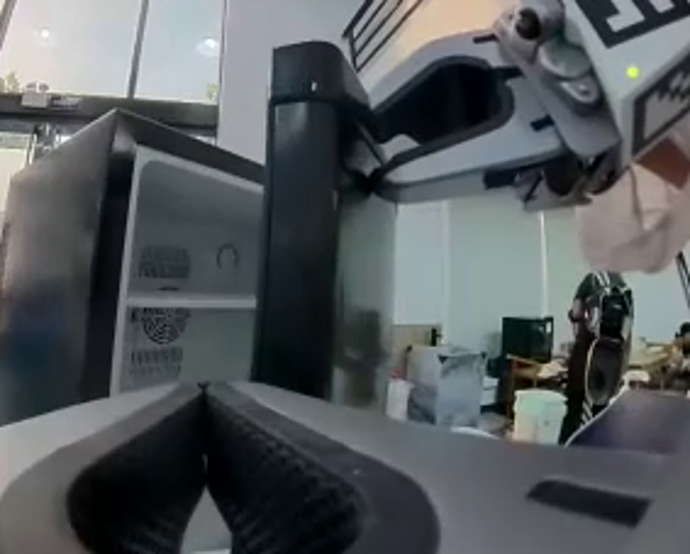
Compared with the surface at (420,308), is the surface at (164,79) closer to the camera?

yes

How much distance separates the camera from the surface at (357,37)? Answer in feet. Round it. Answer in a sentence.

I'd estimate 11 feet.

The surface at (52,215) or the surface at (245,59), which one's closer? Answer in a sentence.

That would be the surface at (52,215).

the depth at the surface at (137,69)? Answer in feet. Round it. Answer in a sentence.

It's about 9 feet away.

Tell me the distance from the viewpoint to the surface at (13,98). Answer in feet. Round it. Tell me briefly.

Approximately 7 feet.

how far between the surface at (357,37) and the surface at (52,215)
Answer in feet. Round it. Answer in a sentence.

The distance is about 13 feet.

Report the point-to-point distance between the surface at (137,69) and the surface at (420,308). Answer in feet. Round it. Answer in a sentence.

It's about 12 feet.

